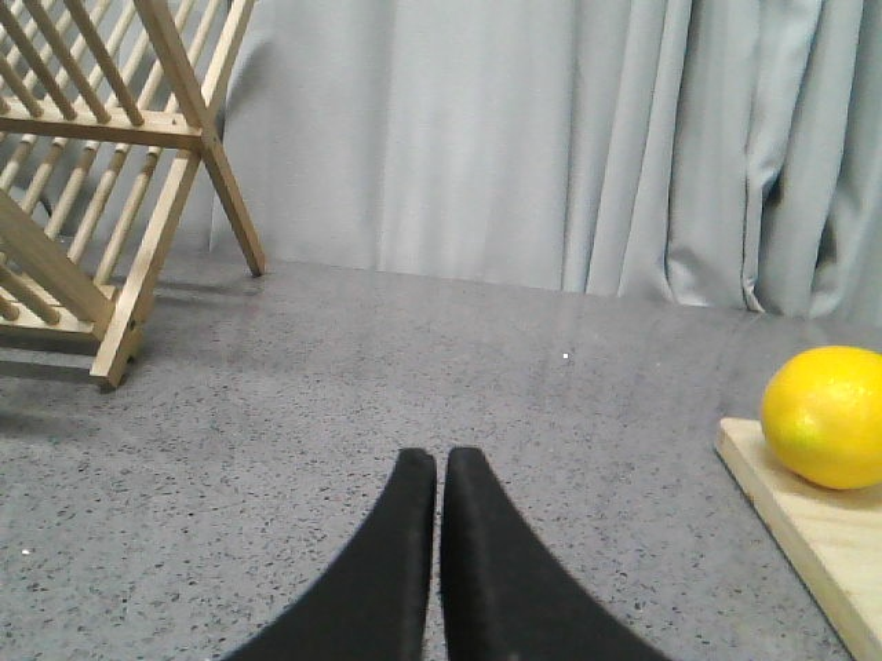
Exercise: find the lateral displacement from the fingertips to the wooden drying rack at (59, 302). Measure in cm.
left by 19.5
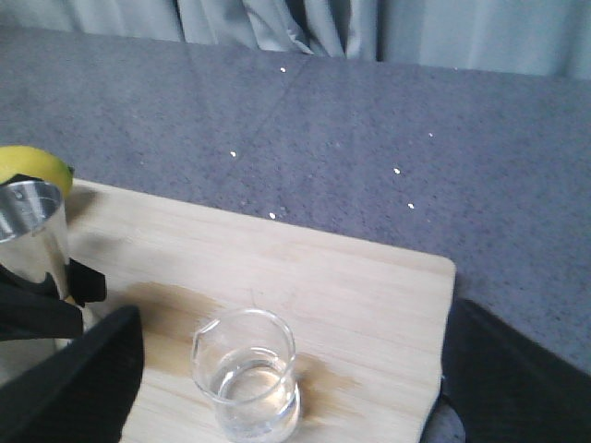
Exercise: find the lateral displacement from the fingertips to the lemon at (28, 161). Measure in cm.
left by 20.1
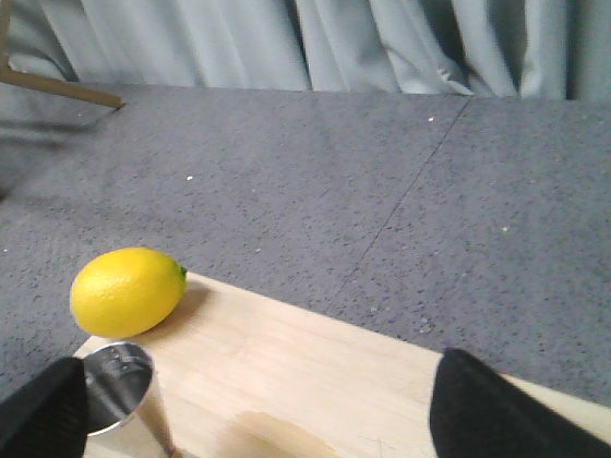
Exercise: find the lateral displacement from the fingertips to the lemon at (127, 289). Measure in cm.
left by 9.4
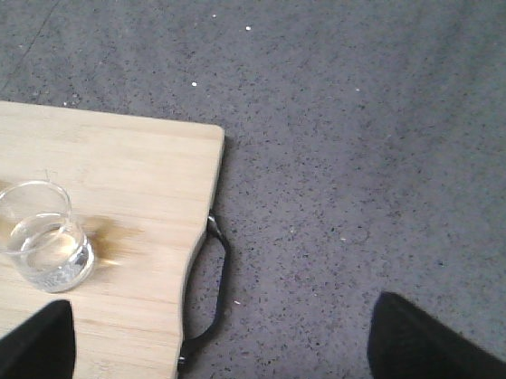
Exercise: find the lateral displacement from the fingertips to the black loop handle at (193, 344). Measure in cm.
left by 2.0
